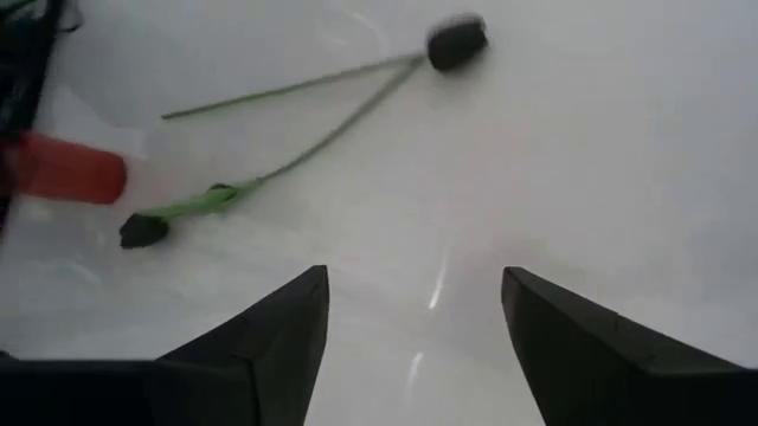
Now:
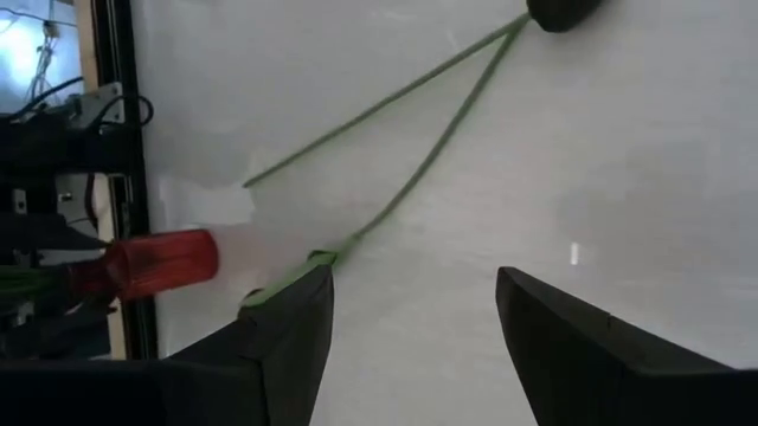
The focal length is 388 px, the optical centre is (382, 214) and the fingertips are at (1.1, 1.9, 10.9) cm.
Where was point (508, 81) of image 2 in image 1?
[403, 99]
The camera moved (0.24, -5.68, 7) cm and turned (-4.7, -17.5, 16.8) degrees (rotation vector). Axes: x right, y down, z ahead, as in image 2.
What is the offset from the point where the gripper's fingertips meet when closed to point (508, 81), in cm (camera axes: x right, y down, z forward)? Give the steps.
Match in image 1: (403, 99)
Lens distortion: small
Corrected for the turn = (403, 99) rotated by (4.7, 17.5, -16.8) degrees = (485, 37)
Shift in y = 37 - 81 = -44 px
Pixels from centre = 37 - 214 = -177 px
Depth = (focal length * move down - pixels from centre * move ahead) / shift = (388 * (-5.68) - (-177) * 7) / (-44) = (-2203.84 - (-1239)) / (-44) = -964.84 / (-44) = 21.9 cm
Right of the camera ~ 7.2 cm
Down from the camera ~ -7.6 cm
Offset = (right, down, depth) - fingertips = (7.2, -7.6, 21.9) - (1.1, 1.9, 10.9) = (6.1, -9.5, 11.0) cm
If I closed now, would that point be between the fingertips? no
